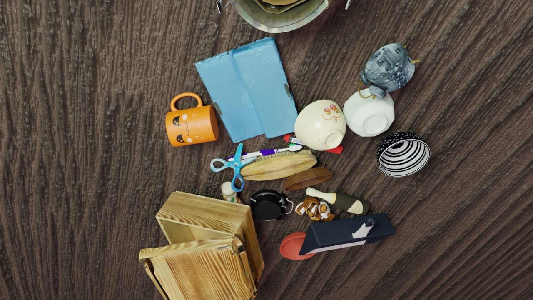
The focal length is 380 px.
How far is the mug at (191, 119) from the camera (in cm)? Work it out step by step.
Edge pixels: (191, 92), (191, 144)
Actual size across the line of sight ≈ 11.4 cm
Size in pixels = 144 - 92 = 52 px
Distance from the camera = focal length · actual size / size in pixels = 380 · 11.4 / 52 = 83.3 cm
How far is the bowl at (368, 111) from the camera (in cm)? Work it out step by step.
Edge pixels: (342, 112), (394, 112)
Actual size across the line of sight ≈ 11.6 cm
Size in pixels = 394 - 342 = 52 px
Distance from the camera = focal length · actual size / size in pixels = 380 · 11.6 / 52 = 84.8 cm
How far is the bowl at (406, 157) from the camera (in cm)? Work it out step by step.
Edge pixels: (376, 154), (430, 154)
Actual size across the line of sight ≈ 12.9 cm
Size in pixels = 430 - 376 = 54 px
Distance from the camera = focal length · actual size / size in pixels = 380 · 12.9 / 54 = 90.8 cm
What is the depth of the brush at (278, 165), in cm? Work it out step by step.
Edge pixels: (240, 173), (316, 157)
Actual size across the line of sight ≈ 19.2 cm
Size in pixels = √((316 - 240)² + (173 - 157)²) = 78 px
Distance from the camera = focal length · actual size / size in pixels = 380 · 19.2 / 78 = 93.5 cm
